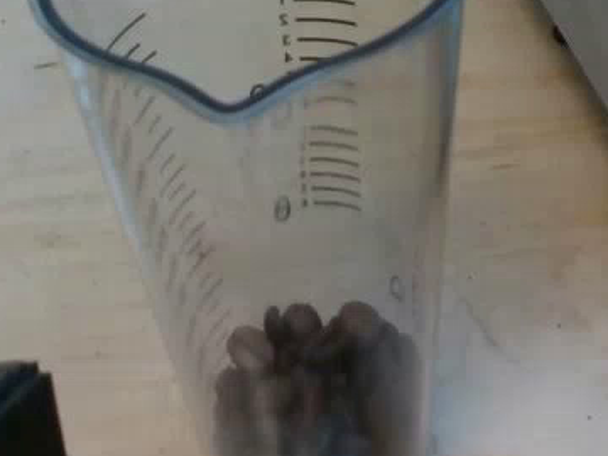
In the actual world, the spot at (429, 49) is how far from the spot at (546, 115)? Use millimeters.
166 millimeters.

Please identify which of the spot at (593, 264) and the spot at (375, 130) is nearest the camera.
The spot at (375, 130).

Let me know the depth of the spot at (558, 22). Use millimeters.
273 millimeters.

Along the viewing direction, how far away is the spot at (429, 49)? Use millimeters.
115 millimeters.

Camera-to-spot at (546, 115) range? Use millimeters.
272 millimeters.

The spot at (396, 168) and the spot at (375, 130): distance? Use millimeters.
9 millimeters.

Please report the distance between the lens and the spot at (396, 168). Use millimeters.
124 millimeters.

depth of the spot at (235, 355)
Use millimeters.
144 millimeters.

